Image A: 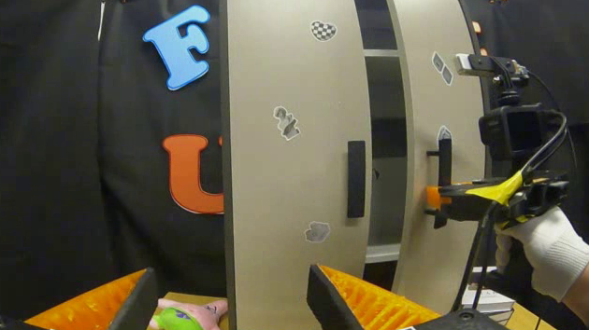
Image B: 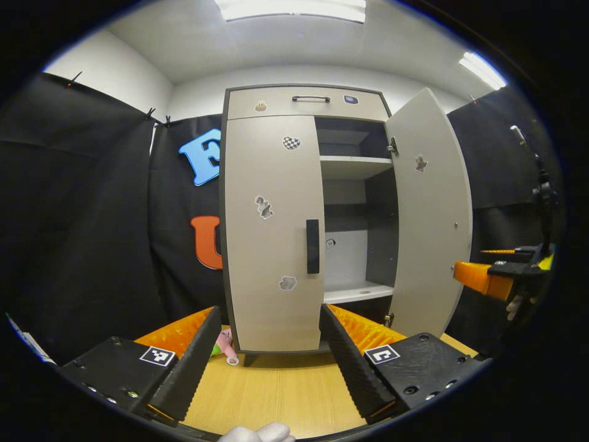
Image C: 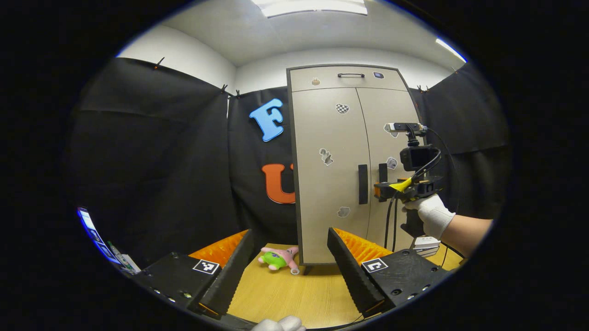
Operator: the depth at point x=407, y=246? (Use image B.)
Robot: 0.459 m.
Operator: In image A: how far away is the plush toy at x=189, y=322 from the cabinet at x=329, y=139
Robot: 0.635 m.
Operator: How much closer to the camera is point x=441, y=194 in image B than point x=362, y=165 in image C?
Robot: 0.128 m.
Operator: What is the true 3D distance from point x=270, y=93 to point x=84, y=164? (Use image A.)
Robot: 0.751 m.
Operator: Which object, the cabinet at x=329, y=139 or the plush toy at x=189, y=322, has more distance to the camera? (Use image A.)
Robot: The plush toy.
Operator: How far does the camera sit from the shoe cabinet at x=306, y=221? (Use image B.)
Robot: 0.465 m.
